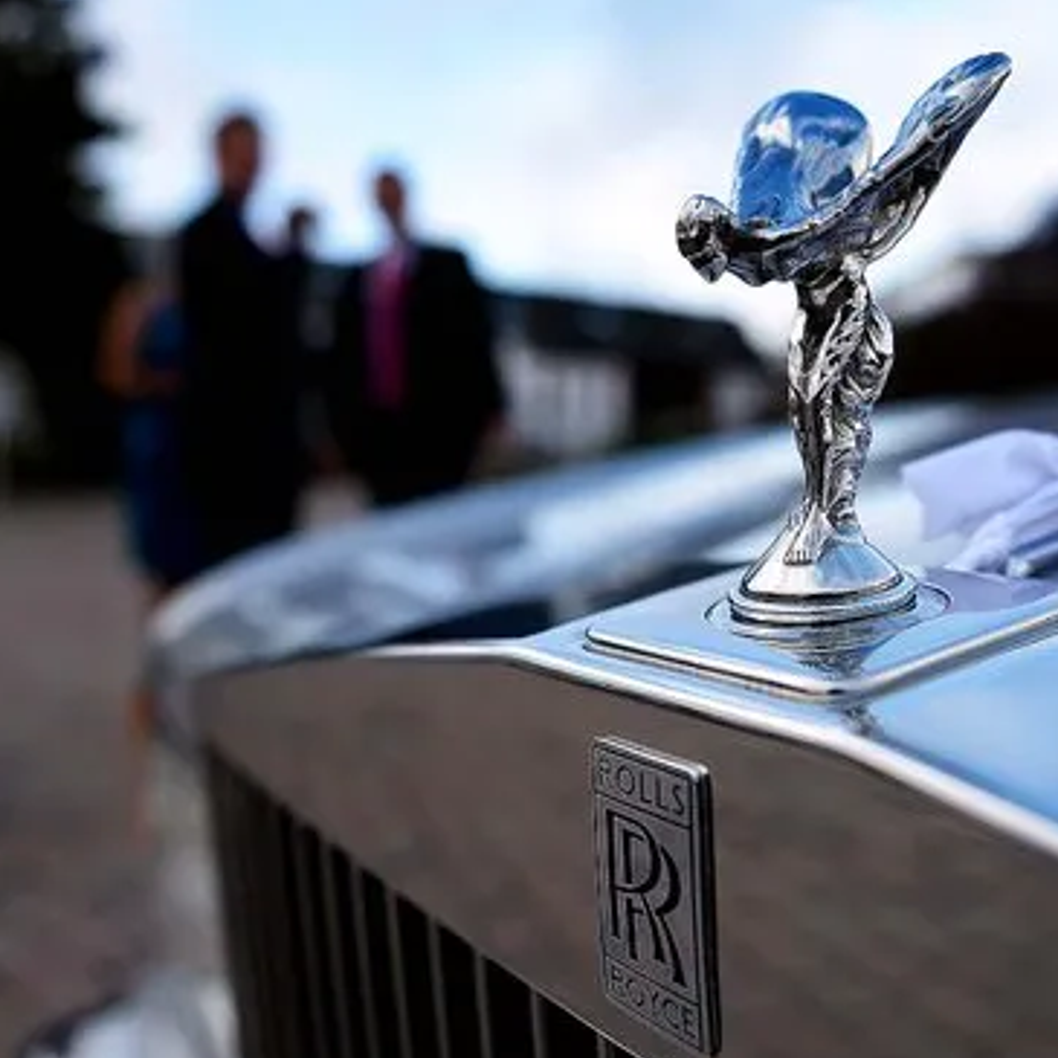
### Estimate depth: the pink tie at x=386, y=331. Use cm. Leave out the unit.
441.6

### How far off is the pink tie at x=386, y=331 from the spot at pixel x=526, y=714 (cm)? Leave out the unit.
325.1

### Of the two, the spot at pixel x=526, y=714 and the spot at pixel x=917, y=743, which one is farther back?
spot at pixel x=526, y=714

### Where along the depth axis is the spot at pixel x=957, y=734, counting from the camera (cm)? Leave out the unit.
106.3

